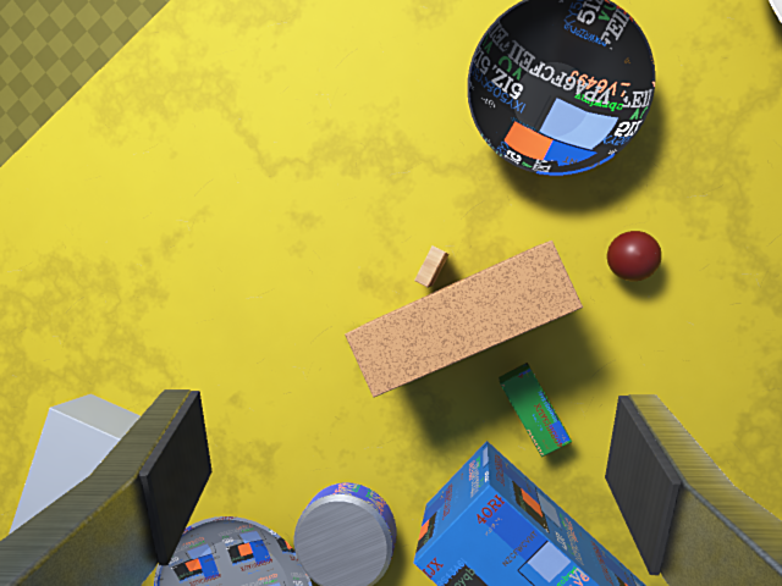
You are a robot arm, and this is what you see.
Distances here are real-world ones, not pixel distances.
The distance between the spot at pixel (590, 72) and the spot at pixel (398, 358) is 27.8 cm.
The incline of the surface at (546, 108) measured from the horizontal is 0 degrees.
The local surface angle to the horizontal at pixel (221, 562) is 0 degrees.
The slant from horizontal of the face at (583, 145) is 43 degrees.
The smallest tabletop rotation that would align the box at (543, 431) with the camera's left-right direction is 60 degrees.
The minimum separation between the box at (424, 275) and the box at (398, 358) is 0.6 cm.
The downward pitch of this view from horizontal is 81 degrees.
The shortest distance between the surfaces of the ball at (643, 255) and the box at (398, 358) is 4.2 cm.
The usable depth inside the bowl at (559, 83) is 4.4 cm.
